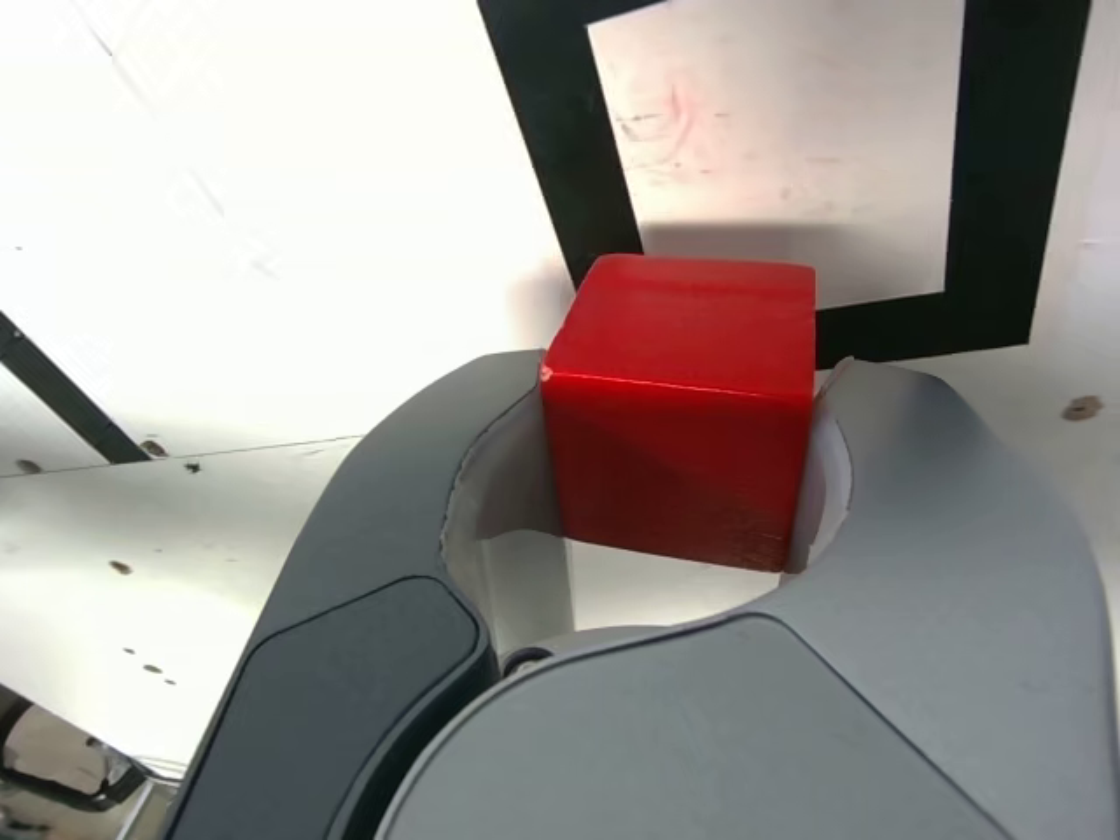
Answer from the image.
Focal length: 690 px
### Tell me how far into the scene the red cube sits, measured from the camera. Measure in inches. No need to be exact.
The red cube has a depth from the camera of 4 in.

### 3 in: is the red cube wider than that? True or false?
false

